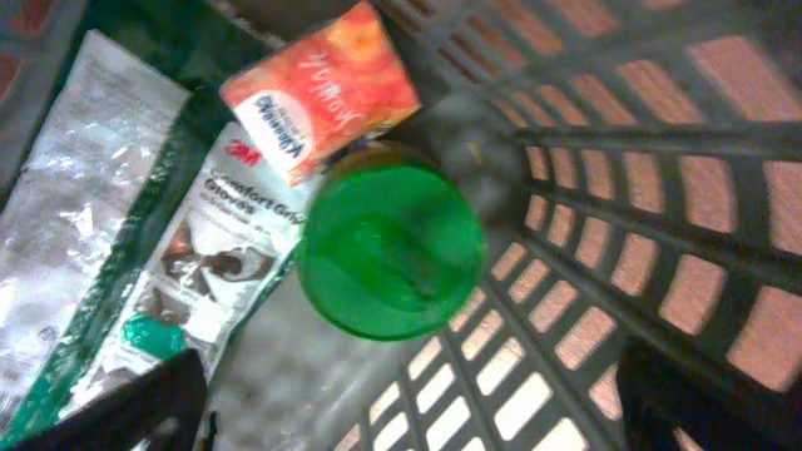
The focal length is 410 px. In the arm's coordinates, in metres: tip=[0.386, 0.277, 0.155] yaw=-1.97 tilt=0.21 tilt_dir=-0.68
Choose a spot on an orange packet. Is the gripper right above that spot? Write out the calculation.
Orange packet: at (323, 93)
Where the gripper would land: (391, 280)
Gap right in the image ≈ -0.026 m
Gap up in the image ≈ 0.067 m
Image right, in the arm's axes = (cos(yaw), sin(yaw)) = (cos(-1.97), sin(-1.97)) = (-0.389, -0.921)
Image up, in the arm's axes = (-sin(yaw), cos(yaw)) = (0.921, -0.389)
Move = gap right × image right + gap up × image up = -0.026 × (-0.389, -0.921) + 0.067 × (0.921, -0.389) = (0.072, -0.002) m
Goal = tip + move = (0.386, 0.277) + (0.072, -0.002) = (0.458, 0.275) m
Length of the move = √(0.072² + (-0.002)²) = 0.072 m
Lined up (within 0.02 m)? 0.072 ≥ 0.02, so no
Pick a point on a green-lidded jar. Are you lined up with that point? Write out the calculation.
Green-lidded jar: at (391, 249)
Where the gripper would land: (391, 280)
Gap right in the image ≈ -0.001 m
Gap up in the image ≈ 0.012 m
Image right, in the arm's axes = (cos(yaw), sin(yaw)) = (cos(-1.97), sin(-1.97)) = (-0.389, -0.921)
Image up, in the arm's axes = (-sin(yaw), cos(yaw)) = (0.921, -0.389)
Move = gap right × image right + gap up × image up = -0.001 × (-0.389, -0.921) + 0.012 × (0.921, -0.389) = (0.011, -0.004) m
Goal = tip + move = (0.386, 0.277) + (0.011, -0.004) = (0.397, 0.273) m
Length of the move = √(0.011² + (-0.004)²) = 0.012 m
Lined up (within 0.02 m)? 0.012 < 0.02, so yes
